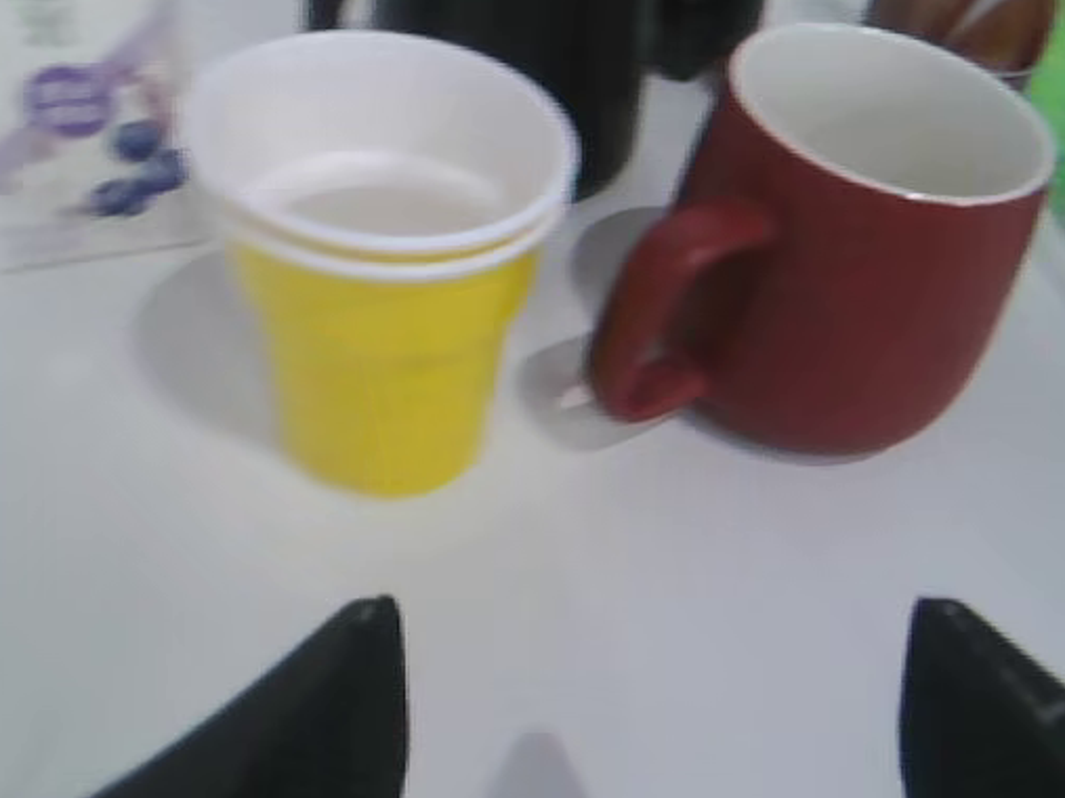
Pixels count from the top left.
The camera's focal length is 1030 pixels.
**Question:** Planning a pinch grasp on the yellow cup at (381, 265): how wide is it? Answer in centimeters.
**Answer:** 6.4

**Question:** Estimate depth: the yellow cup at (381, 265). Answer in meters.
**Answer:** 0.179

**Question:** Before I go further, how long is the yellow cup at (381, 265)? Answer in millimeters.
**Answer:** 95

